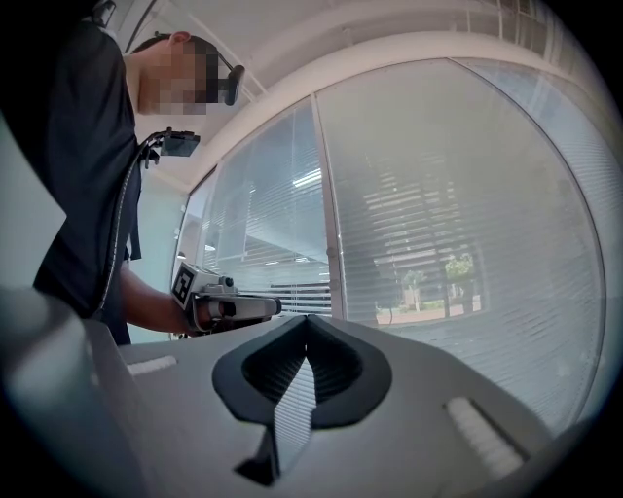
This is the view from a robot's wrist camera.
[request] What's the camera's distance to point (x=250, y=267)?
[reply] The depth is 65.0 centimetres.
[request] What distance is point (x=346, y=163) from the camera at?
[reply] I'd say 51.4 centimetres.
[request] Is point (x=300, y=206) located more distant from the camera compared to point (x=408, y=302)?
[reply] yes
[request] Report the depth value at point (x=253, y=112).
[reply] Point (x=253, y=112) sits about 123.5 centimetres away.
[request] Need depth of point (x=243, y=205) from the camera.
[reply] Depth: 80.5 centimetres.
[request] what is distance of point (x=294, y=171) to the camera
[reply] Its depth is about 66.4 centimetres.
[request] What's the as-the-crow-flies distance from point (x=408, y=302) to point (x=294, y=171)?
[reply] My estimate is 68.5 centimetres.
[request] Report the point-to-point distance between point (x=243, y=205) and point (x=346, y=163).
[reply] That's roughly 60.4 centimetres.
